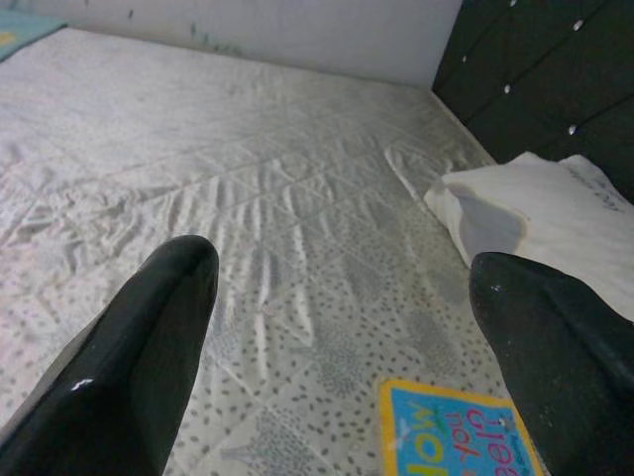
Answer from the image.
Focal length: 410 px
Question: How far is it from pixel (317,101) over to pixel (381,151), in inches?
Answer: roughly 11.2in

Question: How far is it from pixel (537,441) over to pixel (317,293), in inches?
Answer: roughly 19.7in

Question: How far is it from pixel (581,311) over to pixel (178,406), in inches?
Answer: roughly 3.0in

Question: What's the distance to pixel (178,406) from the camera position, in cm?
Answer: roughly 7.9cm

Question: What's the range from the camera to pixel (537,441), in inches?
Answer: roughly 3.0in

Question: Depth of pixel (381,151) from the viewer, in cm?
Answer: roughly 98.1cm

